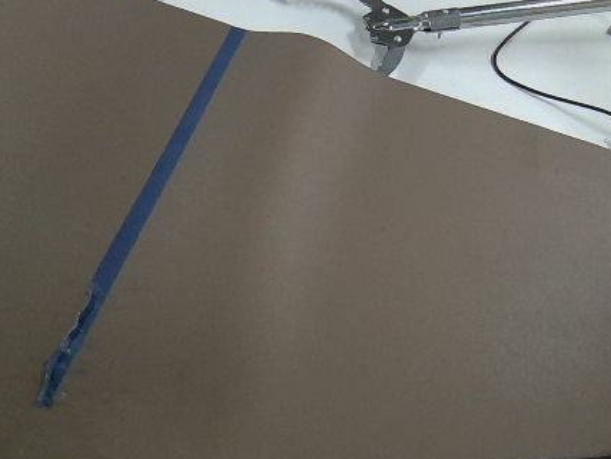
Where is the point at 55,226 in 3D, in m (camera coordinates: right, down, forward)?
(-0.120, -0.001, 0.328)

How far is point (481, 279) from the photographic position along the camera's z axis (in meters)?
0.35

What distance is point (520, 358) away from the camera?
32.5 centimetres

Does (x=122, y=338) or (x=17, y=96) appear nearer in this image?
(x=122, y=338)

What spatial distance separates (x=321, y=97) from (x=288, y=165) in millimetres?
58

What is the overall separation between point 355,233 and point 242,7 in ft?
1.07

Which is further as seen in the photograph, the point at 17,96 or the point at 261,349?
the point at 17,96

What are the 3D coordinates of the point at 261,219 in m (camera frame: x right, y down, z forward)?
(-0.023, -0.005, 0.348)

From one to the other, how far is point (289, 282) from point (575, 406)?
152 millimetres

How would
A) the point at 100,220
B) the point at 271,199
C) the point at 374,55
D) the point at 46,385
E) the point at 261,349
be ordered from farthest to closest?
the point at 374,55 > the point at 271,199 > the point at 100,220 > the point at 261,349 > the point at 46,385

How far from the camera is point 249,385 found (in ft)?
0.98

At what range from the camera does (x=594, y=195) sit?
39.3 centimetres

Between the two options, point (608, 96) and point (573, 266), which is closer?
point (573, 266)

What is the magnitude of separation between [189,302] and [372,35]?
0.35 m

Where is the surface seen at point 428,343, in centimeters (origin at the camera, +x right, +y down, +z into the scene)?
(6.0, 5.6, 32.2)

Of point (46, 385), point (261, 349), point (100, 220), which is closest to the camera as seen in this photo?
point (46, 385)

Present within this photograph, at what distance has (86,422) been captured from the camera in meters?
0.28

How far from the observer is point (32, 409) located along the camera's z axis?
279 mm

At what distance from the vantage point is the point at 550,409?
12.28 inches

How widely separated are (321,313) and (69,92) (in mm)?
187

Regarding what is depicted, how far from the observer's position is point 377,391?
30.5 cm

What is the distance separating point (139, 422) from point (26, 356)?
57 millimetres

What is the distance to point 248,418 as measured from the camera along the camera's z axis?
0.950ft
